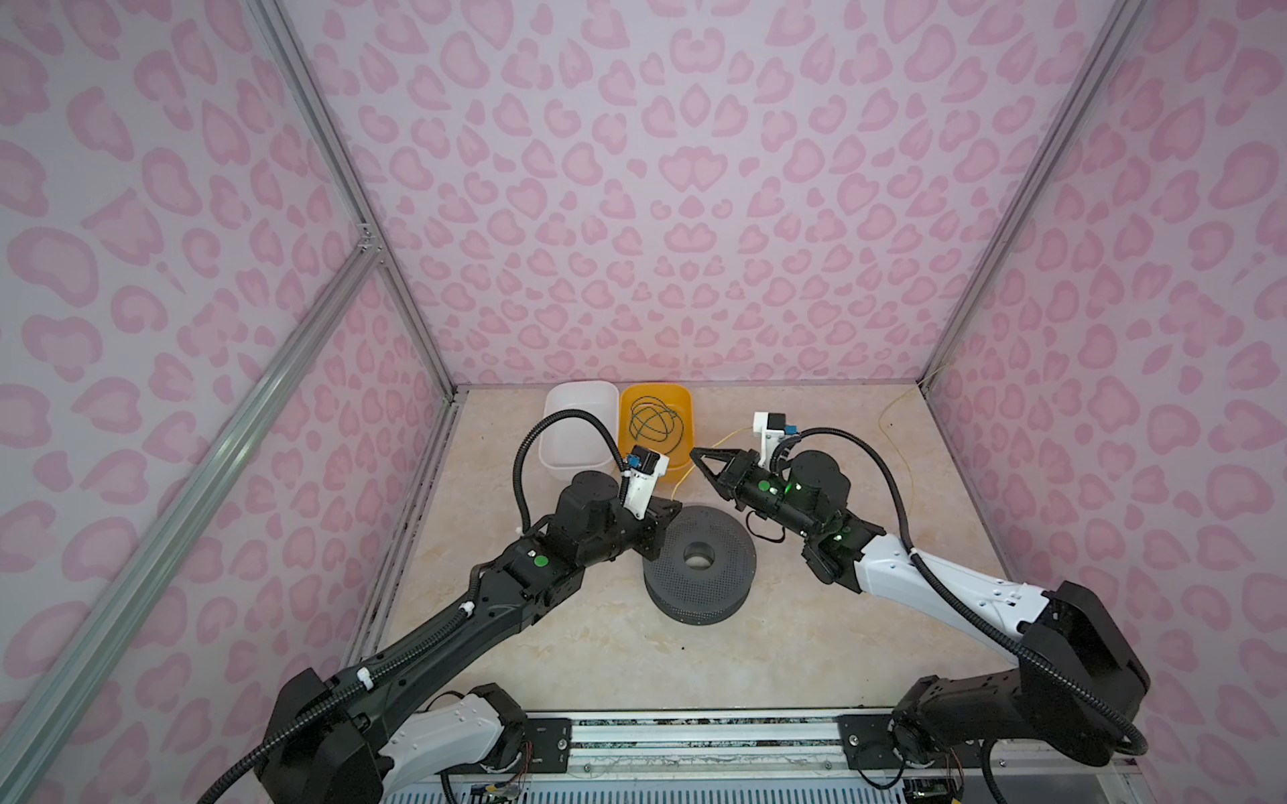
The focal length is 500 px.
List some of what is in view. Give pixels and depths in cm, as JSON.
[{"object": "aluminium base rail", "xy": [674, 758], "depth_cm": 74.1}]
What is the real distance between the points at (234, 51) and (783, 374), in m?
1.116
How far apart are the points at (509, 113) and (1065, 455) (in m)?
1.099
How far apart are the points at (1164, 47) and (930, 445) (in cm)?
71.8
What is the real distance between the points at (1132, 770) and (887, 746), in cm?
35.7
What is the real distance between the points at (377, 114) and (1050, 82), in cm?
106.6
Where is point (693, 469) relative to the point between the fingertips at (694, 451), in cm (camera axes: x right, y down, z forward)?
-0.2, 2.6, -1.4
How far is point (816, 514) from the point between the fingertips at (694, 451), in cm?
21.4
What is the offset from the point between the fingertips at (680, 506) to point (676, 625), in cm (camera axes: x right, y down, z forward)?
-0.2, 22.0, 10.3
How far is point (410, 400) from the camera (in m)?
1.124
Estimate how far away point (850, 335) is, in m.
1.163
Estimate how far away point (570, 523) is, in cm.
57.2
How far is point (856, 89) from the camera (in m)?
0.798
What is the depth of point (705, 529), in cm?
91.1
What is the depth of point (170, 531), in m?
0.544
